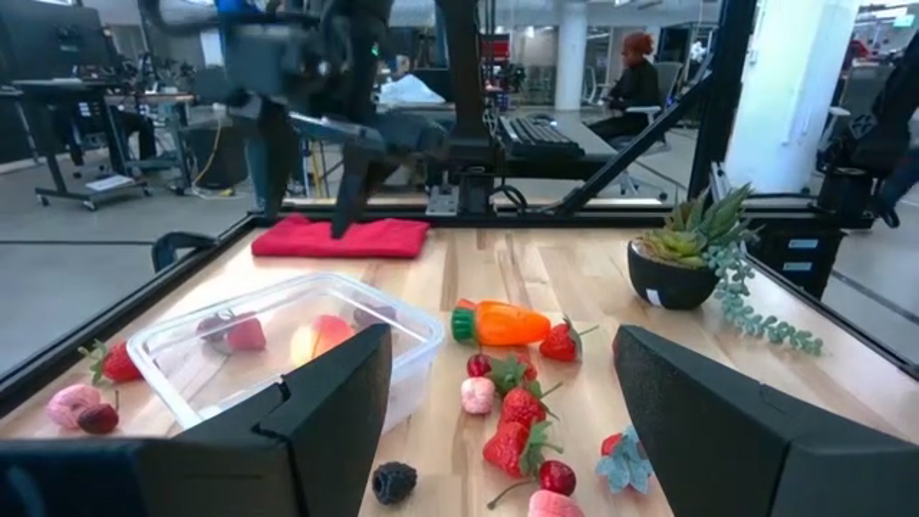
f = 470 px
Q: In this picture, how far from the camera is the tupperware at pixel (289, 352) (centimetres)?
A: 38.1 cm, roughly.
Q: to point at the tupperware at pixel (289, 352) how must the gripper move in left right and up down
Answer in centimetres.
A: Slide 15.4 cm left and 14.4 cm down.
